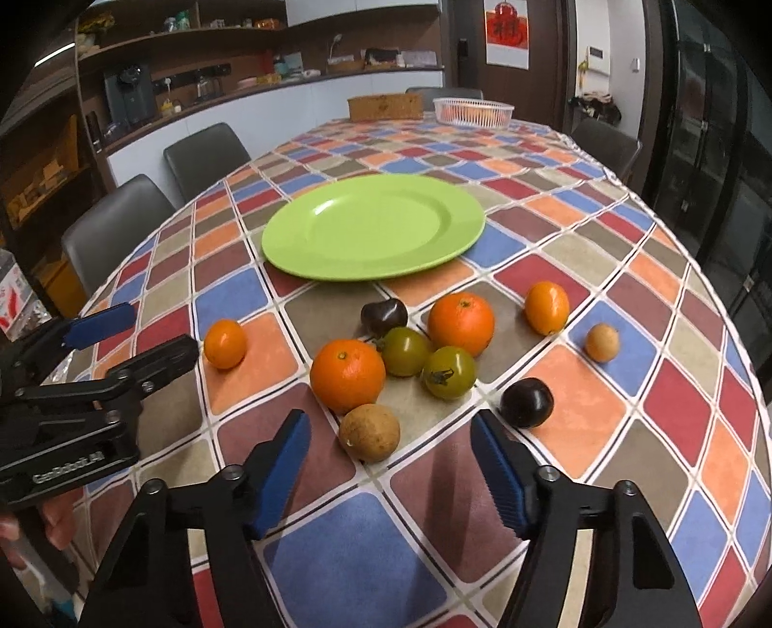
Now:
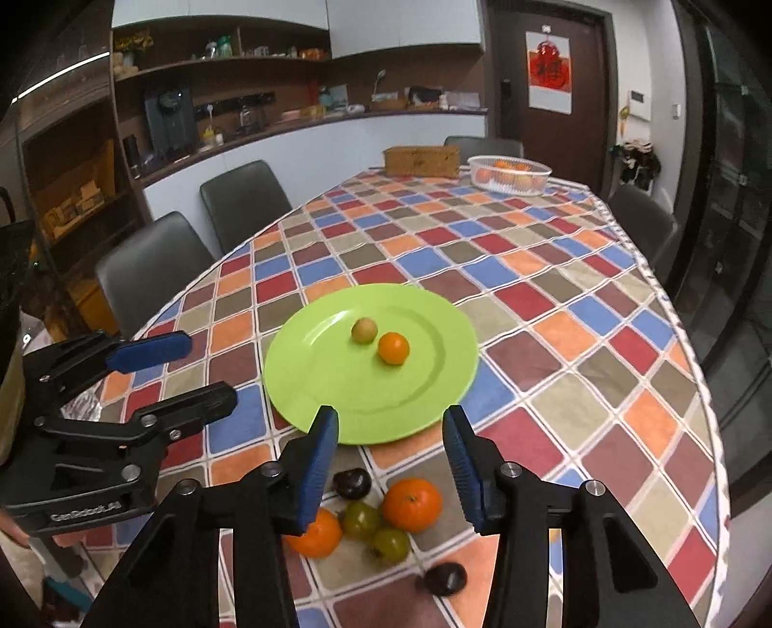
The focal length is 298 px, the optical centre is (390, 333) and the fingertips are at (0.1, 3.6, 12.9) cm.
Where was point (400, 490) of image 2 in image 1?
[446, 301]
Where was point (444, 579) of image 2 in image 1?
[526, 400]
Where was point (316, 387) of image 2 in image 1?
[321, 247]
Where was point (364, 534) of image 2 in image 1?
[414, 362]
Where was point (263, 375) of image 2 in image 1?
[259, 255]
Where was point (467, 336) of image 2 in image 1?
[471, 202]
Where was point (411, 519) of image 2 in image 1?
[467, 328]
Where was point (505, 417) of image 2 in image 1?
[521, 260]
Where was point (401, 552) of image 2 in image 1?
[468, 375]
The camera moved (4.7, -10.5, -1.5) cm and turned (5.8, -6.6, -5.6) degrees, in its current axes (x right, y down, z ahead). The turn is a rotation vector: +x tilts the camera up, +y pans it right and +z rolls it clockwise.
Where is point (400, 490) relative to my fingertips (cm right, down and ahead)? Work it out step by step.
In image 1: (446, 301)
Lens distortion: too large to triangulate
Depth by eye ≈ 18.3 cm
Right of the camera ≈ 0.7 cm
Down from the camera ≈ 10.7 cm
Offset = (right, down, depth) − fingertips = (0.7, 10.7, 18.3) − (0.1, 3.6, 12.9) = (0.6, 7.1, 5.4) cm
Would closing now pinch that exact spot? no
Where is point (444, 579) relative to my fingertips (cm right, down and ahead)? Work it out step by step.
In image 1: (526, 400)
Lens distortion: too large to triangulate
Depth by eye ≈ 13.9 cm
Right of the camera ≈ 3.4 cm
Down from the camera ≈ 15.6 cm
Offset = (right, down, depth) − fingertips = (3.4, 15.6, 13.9) − (0.1, 3.6, 12.9) = (3.3, 12.0, 1.0) cm
Would closing now pinch that exact spot? no
